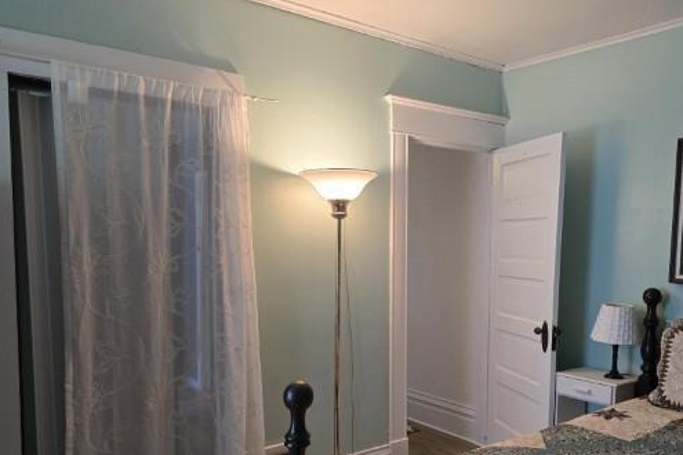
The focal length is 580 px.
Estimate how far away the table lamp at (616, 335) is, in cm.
304.1
